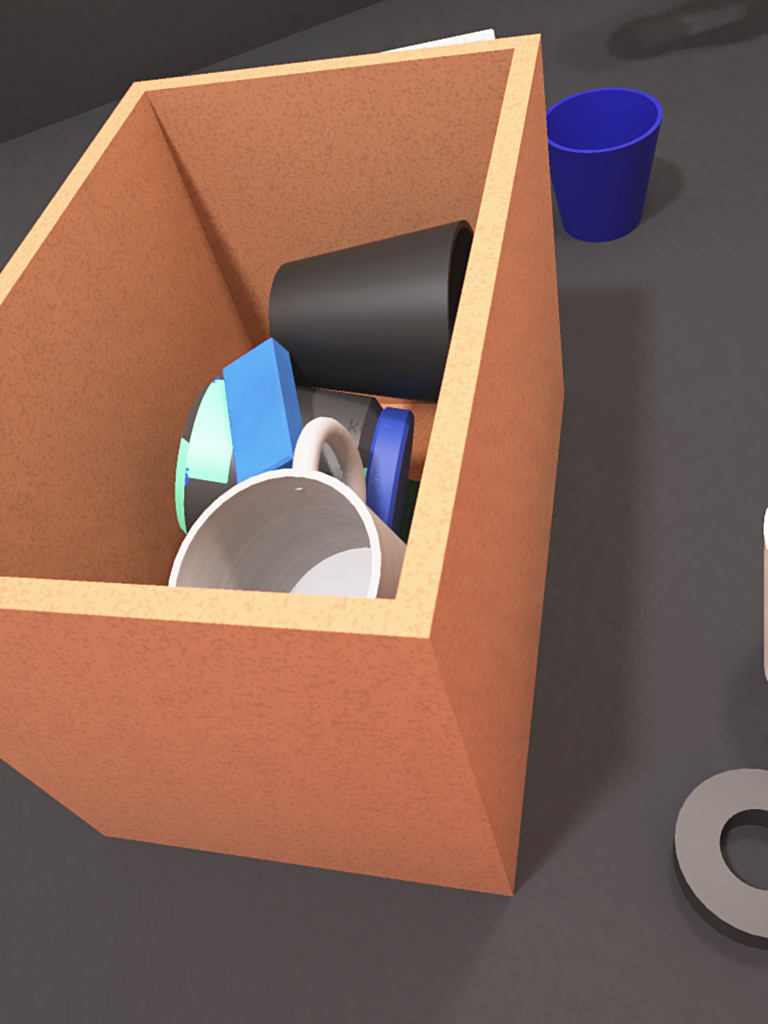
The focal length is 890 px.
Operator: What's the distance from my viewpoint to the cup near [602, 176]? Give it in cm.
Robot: In camera coordinates, the cup near [602, 176] has a depth of 58.7 cm.
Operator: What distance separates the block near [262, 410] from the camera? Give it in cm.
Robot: The block near [262, 410] sits 37.6 cm from the camera.
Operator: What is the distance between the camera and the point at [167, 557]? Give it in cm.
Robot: Seen from the camera, the point at [167, 557] lies at a depth of 46.5 cm.
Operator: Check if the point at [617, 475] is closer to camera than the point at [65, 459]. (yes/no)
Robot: no
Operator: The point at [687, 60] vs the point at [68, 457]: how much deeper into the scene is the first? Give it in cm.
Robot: The front-to-back separation from the point at [68, 457] back to the point at [687, 60] is 38.5 cm.
